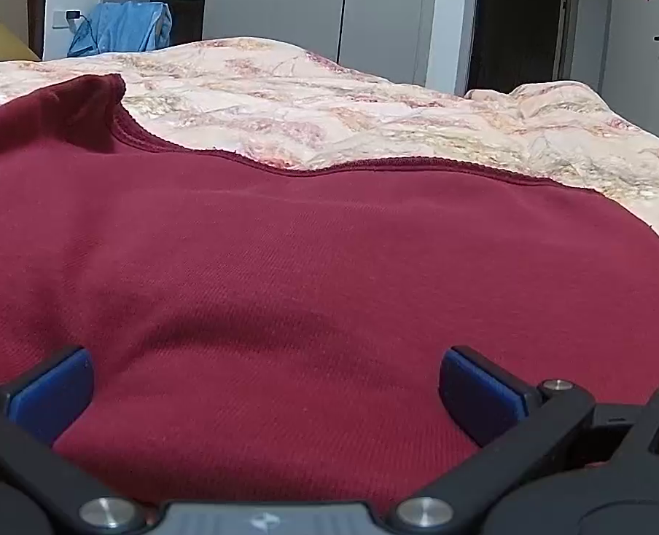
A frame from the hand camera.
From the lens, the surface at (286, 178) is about 322 mm away.
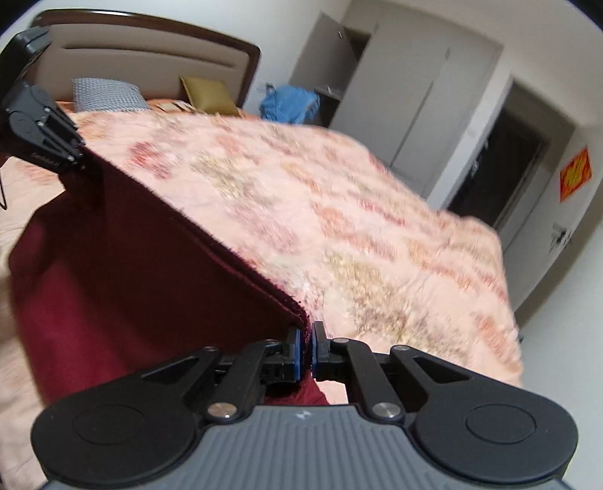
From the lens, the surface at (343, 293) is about 481 mm away.
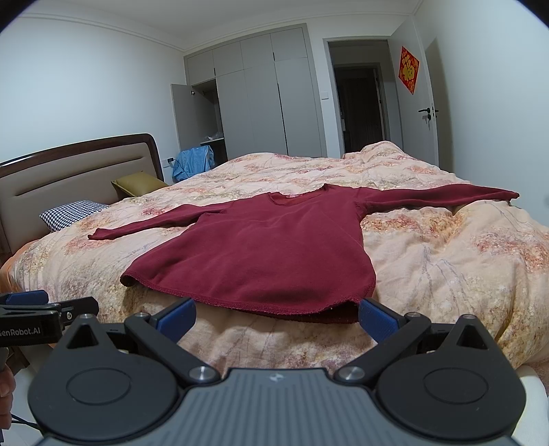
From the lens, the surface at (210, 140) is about 3311 mm away.
